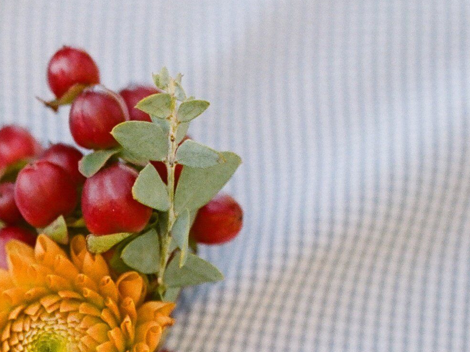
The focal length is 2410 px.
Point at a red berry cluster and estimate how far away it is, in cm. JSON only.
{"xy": [62, 178], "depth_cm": 47.8}
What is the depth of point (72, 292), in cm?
47.5
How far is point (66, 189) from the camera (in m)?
0.479
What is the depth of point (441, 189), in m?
0.522
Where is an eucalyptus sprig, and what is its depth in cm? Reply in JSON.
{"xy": [171, 188], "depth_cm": 46.6}
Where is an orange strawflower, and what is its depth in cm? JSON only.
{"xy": [57, 351], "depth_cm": 47.1}
